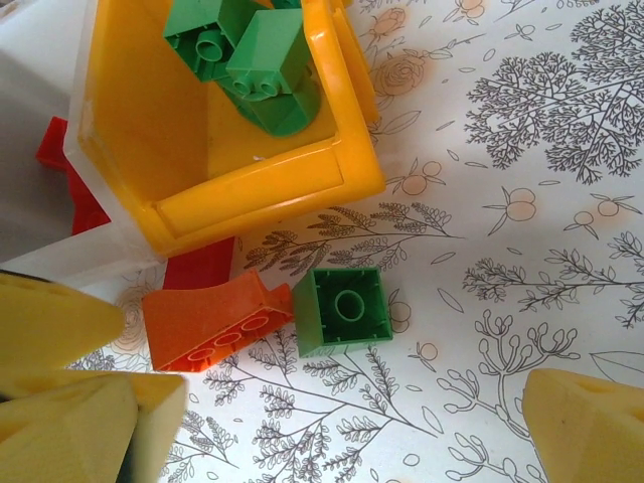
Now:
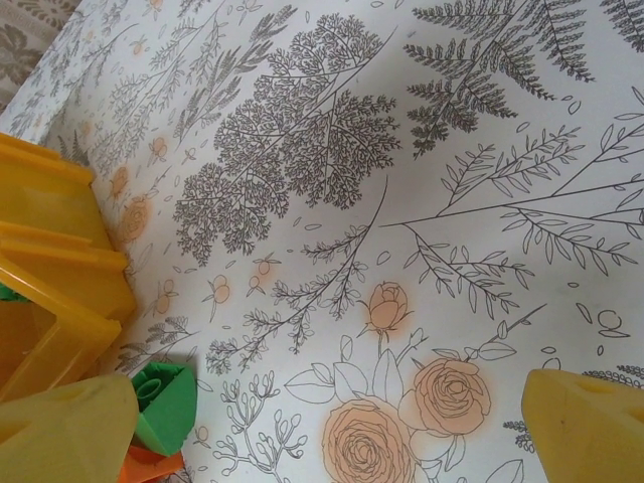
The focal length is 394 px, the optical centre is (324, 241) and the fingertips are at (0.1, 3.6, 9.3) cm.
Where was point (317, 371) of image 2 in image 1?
out of view
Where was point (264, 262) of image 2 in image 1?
[610, 202]
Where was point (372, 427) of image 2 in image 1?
out of view
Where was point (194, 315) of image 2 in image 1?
[464, 217]
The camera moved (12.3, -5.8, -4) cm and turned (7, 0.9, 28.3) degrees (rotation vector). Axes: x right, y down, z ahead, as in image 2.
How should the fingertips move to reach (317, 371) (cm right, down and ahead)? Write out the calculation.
Same point in image 1: out of view, so can't triangulate
Depth ≈ 16.9 cm
Right of the camera = (x − centre x) × depth ÷ focal length = (317 − 324) × 16.9 ÷ 394 = -0.3 cm
Down from the camera = (y − centre y) × depth ÷ focal length = (371 − 241) × 16.9 ÷ 394 = 5.6 cm
Offset = (right, down, depth) − fingertips = (-0.3, 5.6, 16.9) − (0.1, 3.6, 9.3) = (-0.4, 2.0, 7.6) cm
Is that point where the fingertips would close? no
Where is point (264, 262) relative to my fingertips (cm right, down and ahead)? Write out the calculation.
Same point in image 1: (610, 202)
Lens distortion: small
Without the rotation = (610, 202) rotated by (-7, -0.9, -28.3) degrees = (555, 124)
Parallax in x = 555 − 264 = 291 px
Pixels from centre = 555 − 324 = 231 px
Depth = (focal length × move right − pixels from centre × move ahead) ÷ parallax = (394 × 12.3 − 231 × (-4)) ÷ 291 = (4846.2 − (-924)) ÷ 291 = 5770.2 ÷ 291 = 19.8 cm
Right of the camera = (x − centre x) × depth ÷ focal length = (264 − 324) × 19.8 ÷ 394 = -3.0 cm
Down from the camera = (y − centre y) × depth ÷ focal length = (262 − 241) × 19.8 ÷ 394 = 1.1 cm
Offset = (right, down, depth) − fingertips = (-3.0, 1.1, 19.8) − (0.1, 3.6, 9.3) = (-3.1, -2.5, 10.5) cm
Is that point where the fingertips would close? no
